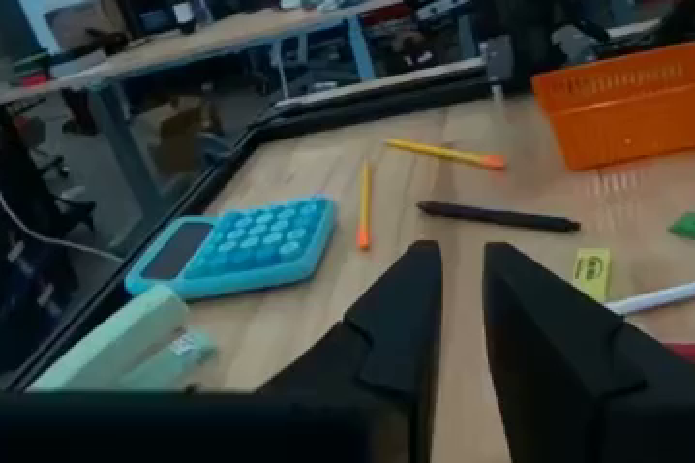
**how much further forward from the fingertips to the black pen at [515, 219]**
32.2 centimetres

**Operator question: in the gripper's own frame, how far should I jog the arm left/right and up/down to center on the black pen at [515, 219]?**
Right 6.3 centimetres, then down 13.7 centimetres

